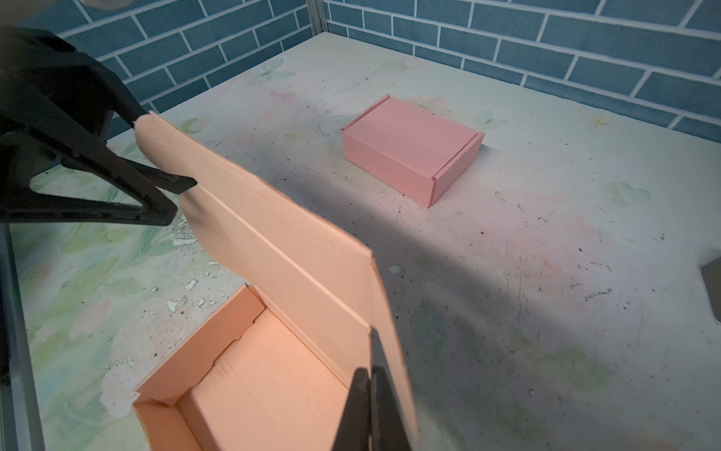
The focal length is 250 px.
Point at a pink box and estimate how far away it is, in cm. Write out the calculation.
Position in the image: (413, 149)
Edges: (385, 182), (429, 111)
Apparent size = sqrt((429 - 385)^2 + (182 - 111)^2) = 84 px
True size: about 11.1 cm
Distance = focal length * true size / apparent size = 250 * 11.1 / 84 = 33.0 cm
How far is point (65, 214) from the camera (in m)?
0.14
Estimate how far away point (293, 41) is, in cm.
70.4
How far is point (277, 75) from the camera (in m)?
0.56
